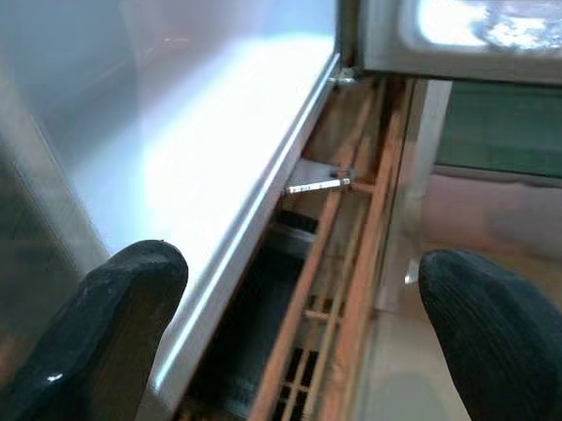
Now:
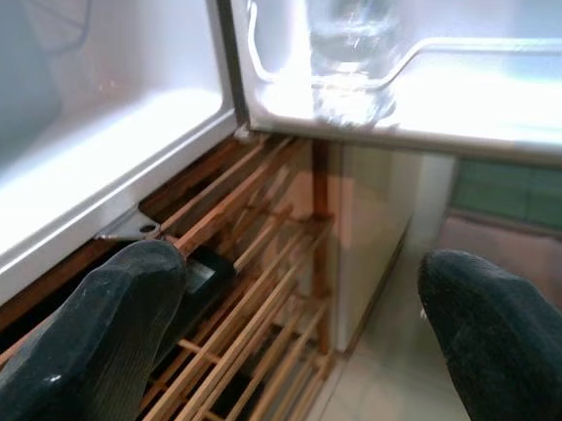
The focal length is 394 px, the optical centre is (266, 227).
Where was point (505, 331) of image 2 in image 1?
on the gripper
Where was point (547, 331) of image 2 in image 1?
on the gripper
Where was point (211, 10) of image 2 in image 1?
out of view
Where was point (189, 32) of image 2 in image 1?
out of view
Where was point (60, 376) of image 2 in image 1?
on the gripper
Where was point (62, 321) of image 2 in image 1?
on the gripper
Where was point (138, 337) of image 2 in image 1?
on the gripper
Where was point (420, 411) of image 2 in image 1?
hidden
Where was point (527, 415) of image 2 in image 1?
on the gripper
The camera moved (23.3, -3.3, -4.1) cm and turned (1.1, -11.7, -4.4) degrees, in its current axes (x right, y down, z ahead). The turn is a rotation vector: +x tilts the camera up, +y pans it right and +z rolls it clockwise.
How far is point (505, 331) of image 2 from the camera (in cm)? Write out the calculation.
In image 1: it moves with the camera, so can't triangulate
Depth ≈ 6.7 cm
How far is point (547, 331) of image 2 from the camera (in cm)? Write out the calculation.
In image 1: it moves with the camera, so can't triangulate
Depth ≈ 6.3 cm
